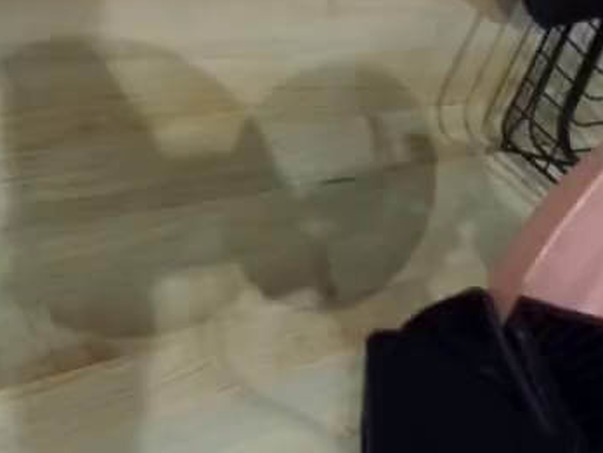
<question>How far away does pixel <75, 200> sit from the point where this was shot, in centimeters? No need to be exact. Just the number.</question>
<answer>39</answer>
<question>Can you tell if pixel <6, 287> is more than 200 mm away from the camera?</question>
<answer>Yes</answer>
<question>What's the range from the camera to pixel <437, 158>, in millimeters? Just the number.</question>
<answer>516</answer>
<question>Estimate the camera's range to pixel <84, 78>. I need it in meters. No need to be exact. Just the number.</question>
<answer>0.39</answer>
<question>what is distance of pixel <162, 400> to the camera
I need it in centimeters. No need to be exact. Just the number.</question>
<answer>43</answer>
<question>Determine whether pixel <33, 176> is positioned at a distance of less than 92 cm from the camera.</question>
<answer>Yes</answer>
